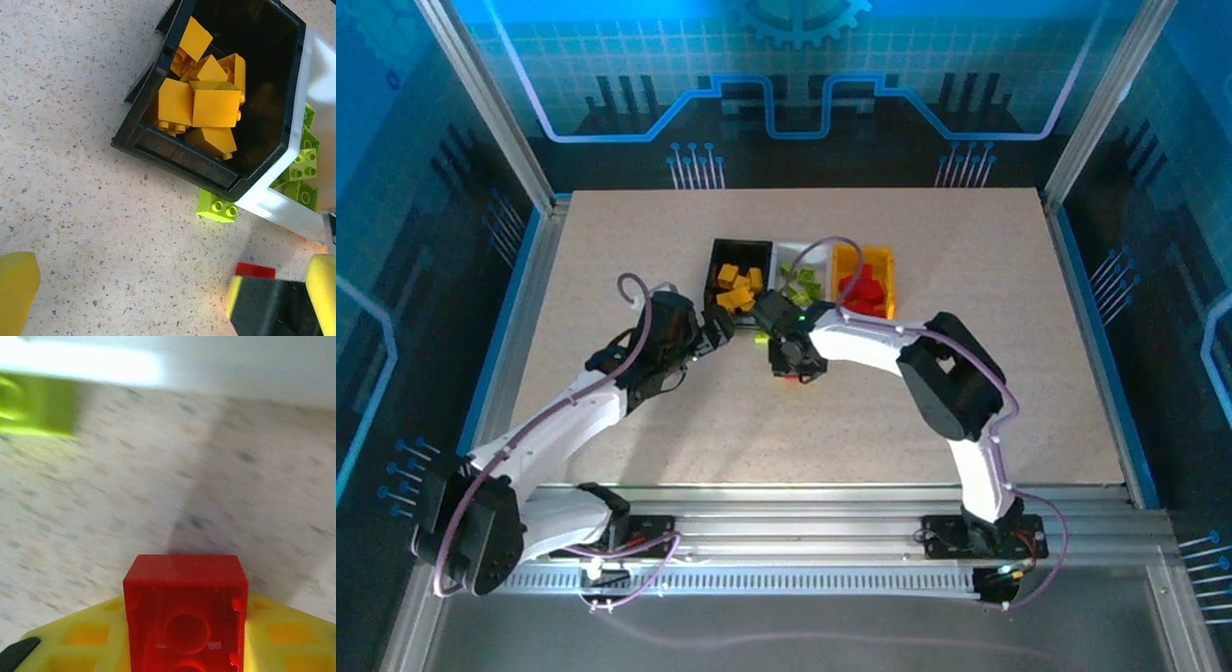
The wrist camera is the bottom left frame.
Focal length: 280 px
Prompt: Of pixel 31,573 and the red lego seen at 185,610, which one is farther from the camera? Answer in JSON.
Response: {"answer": "pixel 31,573"}

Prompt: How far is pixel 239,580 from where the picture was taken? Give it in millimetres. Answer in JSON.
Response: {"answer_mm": 71}

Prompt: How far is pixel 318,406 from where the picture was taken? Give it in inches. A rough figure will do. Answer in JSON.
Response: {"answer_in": 3}

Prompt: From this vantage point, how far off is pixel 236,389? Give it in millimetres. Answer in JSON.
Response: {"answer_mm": 82}

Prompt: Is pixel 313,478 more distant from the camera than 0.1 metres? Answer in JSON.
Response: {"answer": false}

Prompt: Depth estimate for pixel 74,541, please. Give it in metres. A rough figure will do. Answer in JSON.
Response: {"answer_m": 0.10}

